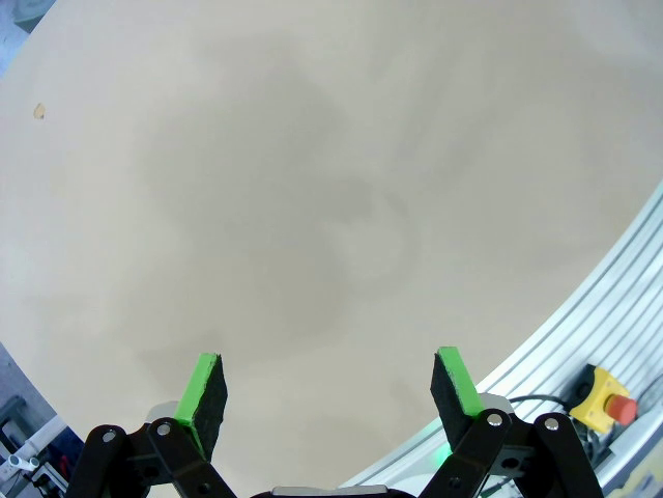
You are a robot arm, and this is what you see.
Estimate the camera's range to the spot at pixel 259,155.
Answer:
28.9cm.
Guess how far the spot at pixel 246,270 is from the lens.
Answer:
30.4cm.
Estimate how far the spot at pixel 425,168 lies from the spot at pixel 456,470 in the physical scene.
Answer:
24.6cm.
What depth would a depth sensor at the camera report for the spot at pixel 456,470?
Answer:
7.7cm.
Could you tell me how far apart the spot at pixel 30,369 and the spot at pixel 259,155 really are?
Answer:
37.2cm.
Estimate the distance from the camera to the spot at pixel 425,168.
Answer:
28.7cm.
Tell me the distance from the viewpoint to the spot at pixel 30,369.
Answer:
33.0cm.
